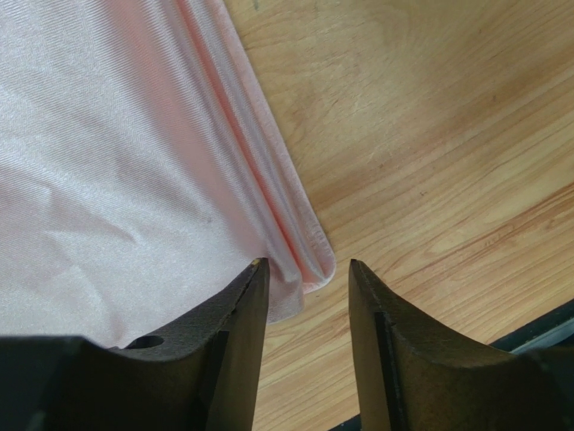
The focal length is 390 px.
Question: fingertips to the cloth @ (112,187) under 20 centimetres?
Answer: Yes.

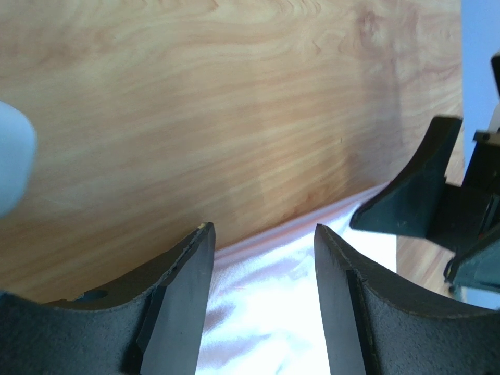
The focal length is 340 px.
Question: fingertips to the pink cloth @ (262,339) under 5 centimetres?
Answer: No.

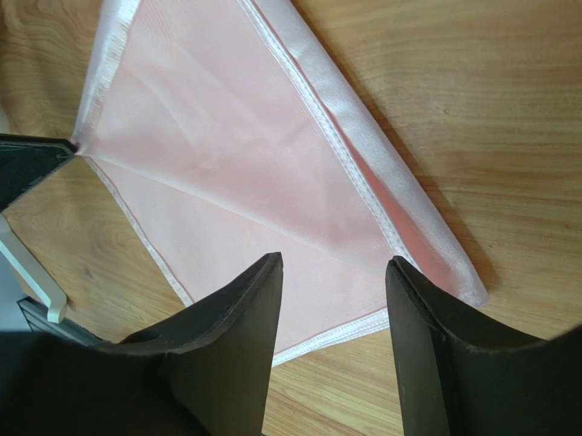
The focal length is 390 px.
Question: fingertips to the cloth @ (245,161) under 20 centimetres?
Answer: Yes.

